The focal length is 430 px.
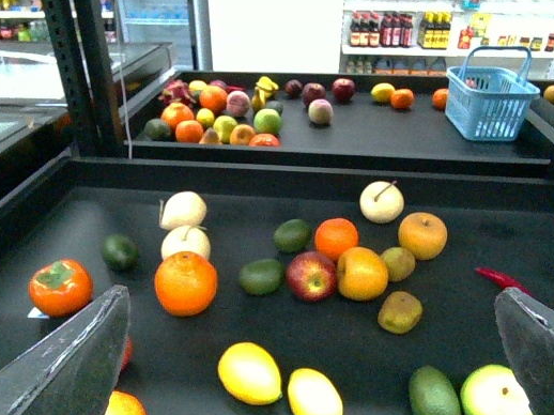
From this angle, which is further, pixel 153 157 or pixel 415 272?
pixel 153 157

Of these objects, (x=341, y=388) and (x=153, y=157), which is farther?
(x=153, y=157)

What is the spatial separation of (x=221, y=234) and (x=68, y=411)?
78.7cm

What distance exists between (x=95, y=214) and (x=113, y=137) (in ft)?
0.691

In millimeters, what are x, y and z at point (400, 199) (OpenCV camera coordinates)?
(256, -17, 883)

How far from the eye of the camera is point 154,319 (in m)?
0.665

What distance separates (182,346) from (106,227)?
0.383 meters

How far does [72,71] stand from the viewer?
2.964ft

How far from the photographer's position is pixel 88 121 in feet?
3.222

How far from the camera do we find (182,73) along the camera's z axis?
1898 mm

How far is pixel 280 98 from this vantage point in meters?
1.722

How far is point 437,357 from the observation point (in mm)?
594

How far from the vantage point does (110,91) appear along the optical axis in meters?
0.991

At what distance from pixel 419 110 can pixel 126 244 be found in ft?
3.967

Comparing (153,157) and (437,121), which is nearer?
(153,157)

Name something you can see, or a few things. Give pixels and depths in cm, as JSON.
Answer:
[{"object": "shelf", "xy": [60, 224], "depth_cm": 90.7}, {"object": "lemon", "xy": [316, 399], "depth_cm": 50.7}]

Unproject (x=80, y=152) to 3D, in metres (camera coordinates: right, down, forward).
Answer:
(-0.475, -0.133, 1.024)

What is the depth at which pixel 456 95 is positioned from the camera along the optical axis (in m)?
1.425
